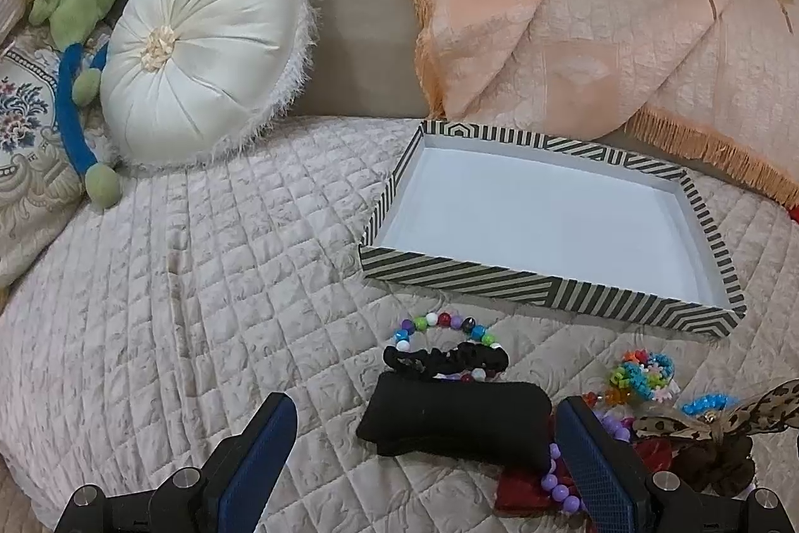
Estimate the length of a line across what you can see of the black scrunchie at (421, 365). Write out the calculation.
Actual size: about 7.8 cm
Edge pixels: (385, 363), (508, 357)
Size in the image = sqrt((508 - 385)^2 + (363 - 357)^2) = 123 px
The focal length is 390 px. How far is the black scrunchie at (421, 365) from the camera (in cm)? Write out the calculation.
Distance = focal length * actual size / size in the image = 390 * 7.8 / 123 = 24.7 cm
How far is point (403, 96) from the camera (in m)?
0.54
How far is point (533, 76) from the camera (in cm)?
44.5
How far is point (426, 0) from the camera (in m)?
0.41
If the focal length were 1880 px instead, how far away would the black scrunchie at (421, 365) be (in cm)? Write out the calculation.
Distance = focal length * actual size / size in the image = 1880 * 7.8 / 123 = 119.2 cm
